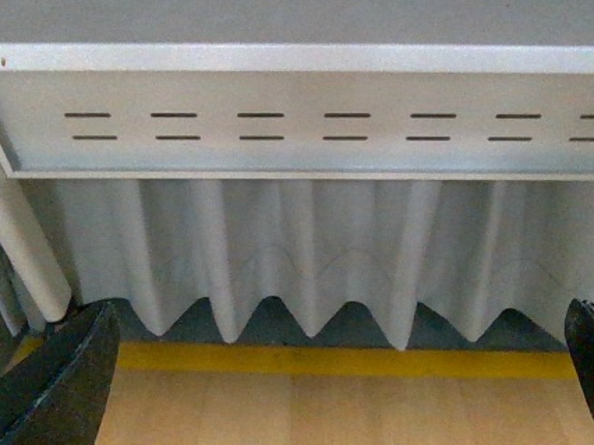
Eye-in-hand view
**Question:** Tell me the distance from the viewpoint to point column 325, row 249. Use cm.
**Answer:** 74.5 cm

**Question:** Can you estimate how far point column 201, row 315 is from point column 374, row 399? Use cm.
**Answer:** 27.7 cm

**Question:** Estimate the distance from the camera to point column 122, row 197. Use cm.
**Answer:** 65.6 cm

